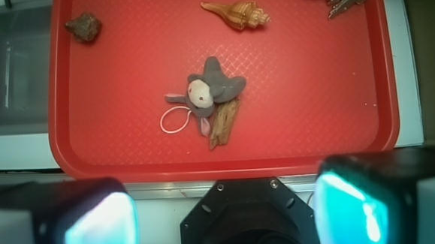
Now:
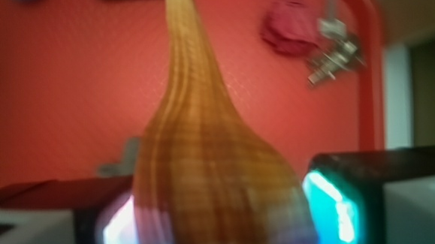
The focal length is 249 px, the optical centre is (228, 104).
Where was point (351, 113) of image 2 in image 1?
[363, 34]
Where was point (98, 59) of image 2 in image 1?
[179, 11]
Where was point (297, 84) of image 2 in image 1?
[320, 16]
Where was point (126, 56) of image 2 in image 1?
[198, 8]
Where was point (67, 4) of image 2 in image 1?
out of view
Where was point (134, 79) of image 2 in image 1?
[205, 22]
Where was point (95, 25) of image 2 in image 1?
out of view
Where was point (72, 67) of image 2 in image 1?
[161, 19]
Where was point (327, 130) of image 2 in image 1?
[346, 47]
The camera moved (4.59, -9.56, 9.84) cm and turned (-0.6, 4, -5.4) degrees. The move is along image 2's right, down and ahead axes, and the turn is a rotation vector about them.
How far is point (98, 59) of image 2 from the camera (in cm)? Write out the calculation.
In image 1: (179, 11)
Lens distortion: small
Without the rotation = (179, 11) rotated by (0.6, -4, 5.4) degrees = (170, 1)
Parallax in x = 170 − 98 = 72 px
Pixels from centre = 170 − 228 = -58 px
Depth = (focal length × move right − pixels from centre × move ahead) / parallax = (249 × 4.59 − (-58) × 9.84) / 72 = (1142.91 − (-570.72)) / 72 = 1713.63 / 72 = 23.8 cm
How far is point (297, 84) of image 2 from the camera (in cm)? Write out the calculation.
In image 1: (320, 16)
Lens distortion: small
Without the rotation = (320, 16) rotated by (0.6, -4, 5.4) degrees = (309, 23)
Parallax in y = 23 − 84 = -61 px
Pixels from centre = 23 − 104 = -81 px
Depth = (focal length × move down − pixels from centre × move ahead) / parallax = (249 × (-9.56) − (-81) × 9.84) / (-61) = (-2380.44 − (-797.04)) / (-61) = -1583.4 / (-61) = 26.0 cm
